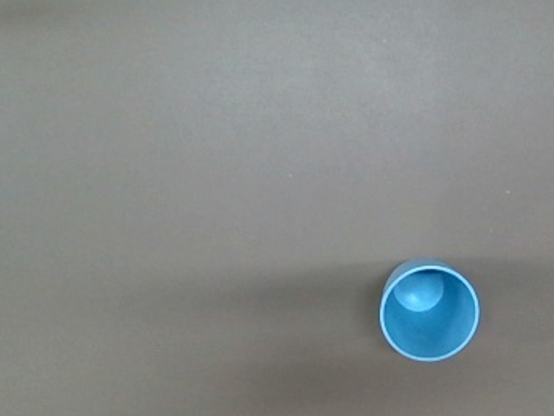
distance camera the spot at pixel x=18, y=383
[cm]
I'd say 61.0 centimetres.
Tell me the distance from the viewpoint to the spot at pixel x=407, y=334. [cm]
The camera is 53.0 centimetres from the spot at pixel x=407, y=334.
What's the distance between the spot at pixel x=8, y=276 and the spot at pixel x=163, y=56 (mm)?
roughly 247 millimetres
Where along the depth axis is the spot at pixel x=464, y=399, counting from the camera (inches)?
Close to 22.0 inches.
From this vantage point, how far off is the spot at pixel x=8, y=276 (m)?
Approximately 0.601 metres.
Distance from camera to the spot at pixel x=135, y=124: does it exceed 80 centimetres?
No.
